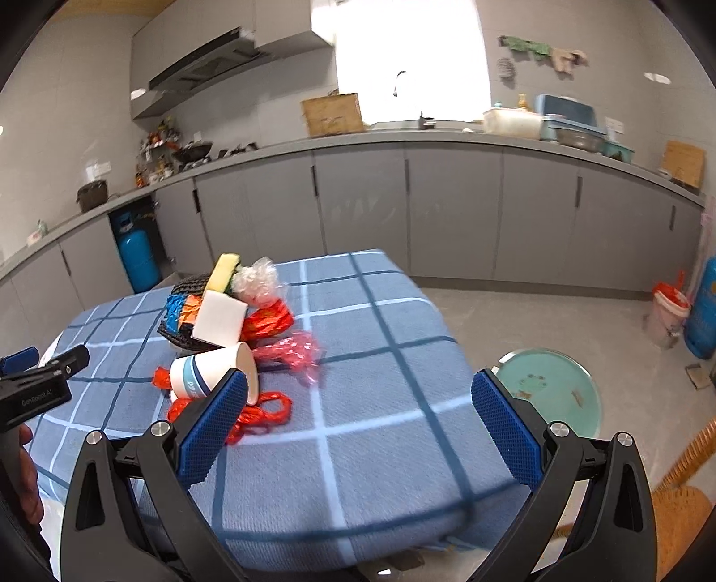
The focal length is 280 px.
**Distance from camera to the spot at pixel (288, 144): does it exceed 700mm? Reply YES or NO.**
YES.

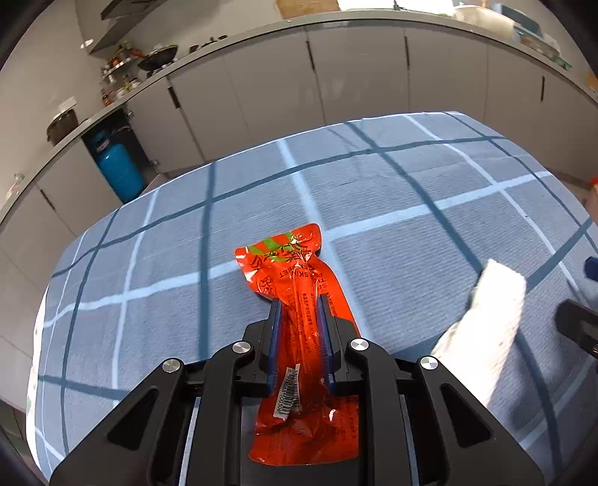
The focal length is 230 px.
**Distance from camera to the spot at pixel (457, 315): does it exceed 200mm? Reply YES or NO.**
NO.

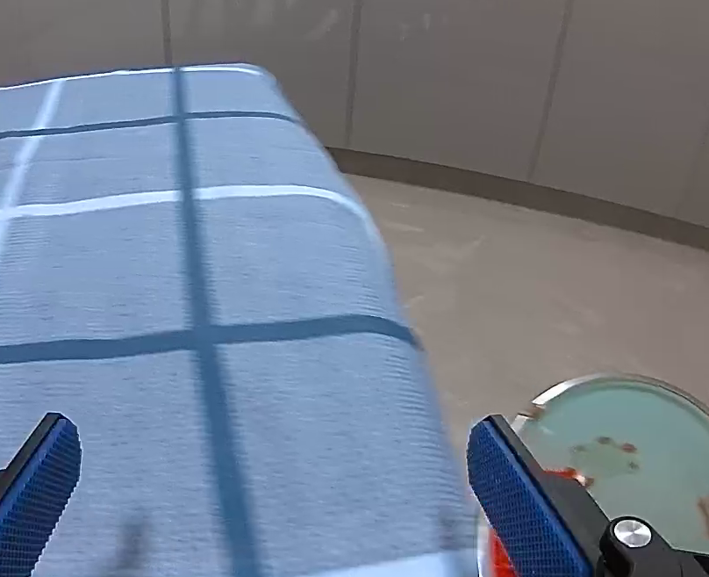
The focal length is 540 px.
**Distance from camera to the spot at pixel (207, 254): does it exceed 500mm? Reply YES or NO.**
NO.

